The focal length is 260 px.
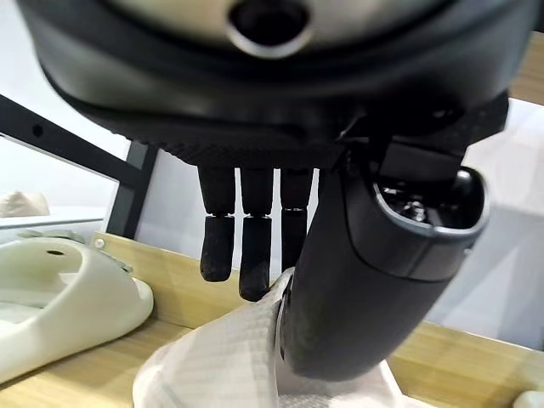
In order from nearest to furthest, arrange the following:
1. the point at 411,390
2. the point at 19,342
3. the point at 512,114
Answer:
the point at 19,342 < the point at 411,390 < the point at 512,114

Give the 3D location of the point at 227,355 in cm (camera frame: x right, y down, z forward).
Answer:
(-2.5, 6.1, 11.1)

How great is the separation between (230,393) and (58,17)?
12.4cm

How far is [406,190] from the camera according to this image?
0.057 metres

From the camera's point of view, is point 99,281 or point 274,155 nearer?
point 274,155

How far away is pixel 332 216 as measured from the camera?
0.062 metres

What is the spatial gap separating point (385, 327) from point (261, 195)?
0.093 metres

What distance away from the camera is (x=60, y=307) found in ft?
0.627

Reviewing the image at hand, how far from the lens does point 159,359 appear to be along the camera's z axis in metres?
0.159

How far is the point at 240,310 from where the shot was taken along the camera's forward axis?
0.116 m

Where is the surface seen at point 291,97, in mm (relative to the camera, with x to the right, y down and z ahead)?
(1, -22, 49)

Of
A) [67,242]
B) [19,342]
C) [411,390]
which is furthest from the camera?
[411,390]

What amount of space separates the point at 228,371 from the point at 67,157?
0.876 feet

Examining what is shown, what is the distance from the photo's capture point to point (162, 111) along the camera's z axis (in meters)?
0.053

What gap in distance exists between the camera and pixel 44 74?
5.4cm

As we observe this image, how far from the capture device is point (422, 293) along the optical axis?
0.200ft

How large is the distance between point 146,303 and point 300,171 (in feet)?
0.794

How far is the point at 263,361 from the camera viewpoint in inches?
3.86

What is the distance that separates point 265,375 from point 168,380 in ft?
0.236

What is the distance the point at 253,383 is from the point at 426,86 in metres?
0.112

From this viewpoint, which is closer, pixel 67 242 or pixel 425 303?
pixel 425 303

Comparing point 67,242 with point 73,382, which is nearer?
point 73,382

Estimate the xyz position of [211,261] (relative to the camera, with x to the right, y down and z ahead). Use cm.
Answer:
(-3.9, 2.5, 13.6)
